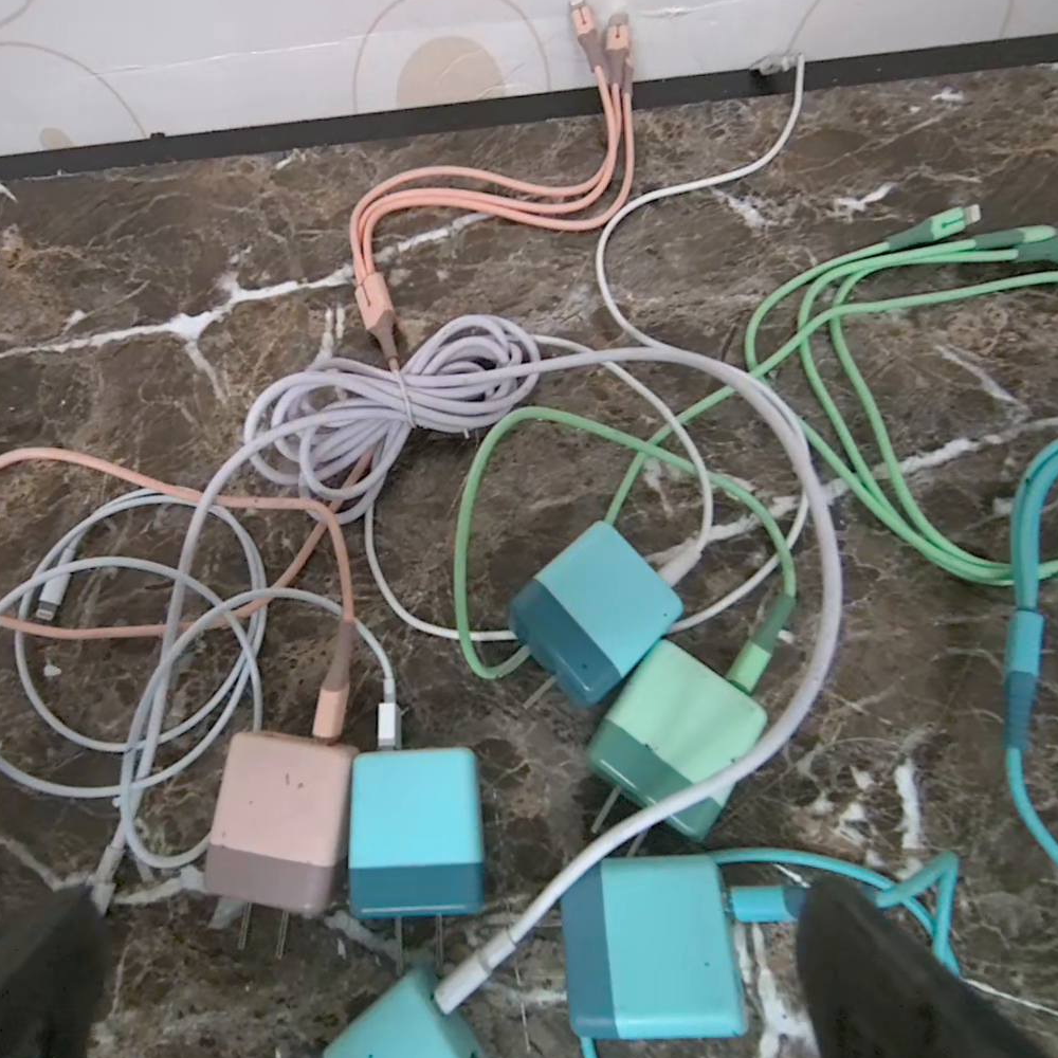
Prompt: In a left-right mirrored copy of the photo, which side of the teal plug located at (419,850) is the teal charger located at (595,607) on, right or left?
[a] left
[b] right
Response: a

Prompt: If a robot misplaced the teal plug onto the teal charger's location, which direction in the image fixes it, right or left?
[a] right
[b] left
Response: b

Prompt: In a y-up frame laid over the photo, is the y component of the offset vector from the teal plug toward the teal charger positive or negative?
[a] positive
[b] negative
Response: a

